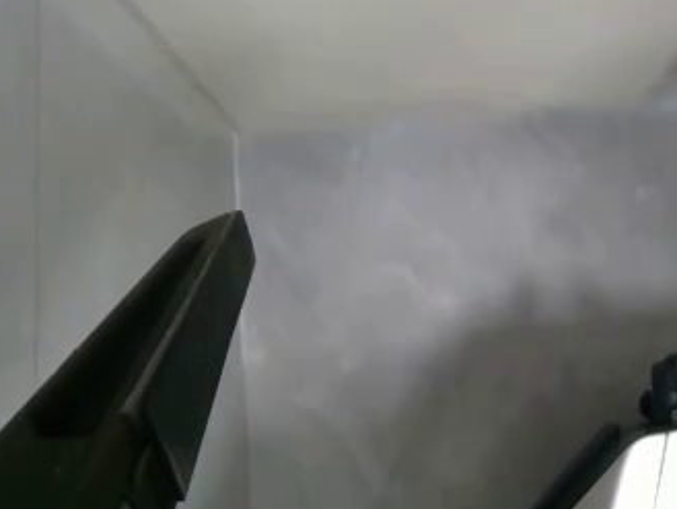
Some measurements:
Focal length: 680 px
how far away is the spot at column 225, row 431 from the camera in this shot
(Unit: millimeters) Tell me briefly. Answer: That's 673 millimetres.
Quick check: how far is the spot at column 457, row 365 from the spot at column 665, row 464? (Unit: millimeters) Tell me briefly. Answer: That's roughly 275 millimetres.
Give the depth of the spot at column 544, row 130 relative to the camera. (Unit: millimeters) Tell me briefly. Answer: It's 705 millimetres away.
Along the viewing direction, how far away is the spot at column 346, row 170? (Unit: millimeters) Tell me briefly. Answer: Approximately 727 millimetres.
The spot at column 433, row 268: more than 550 millimetres from the lens or not? Answer: yes
Depth estimate for the spot at column 665, row 464, please. (Unit: millimeters) Tell me briefly. Answer: I'd estimate 452 millimetres.
If you stretched a string from the spot at column 225, row 431 straight to the spot at column 389, row 474, how long would it be? (Unit: millimeters) Tell me briefly. Answer: 173 millimetres
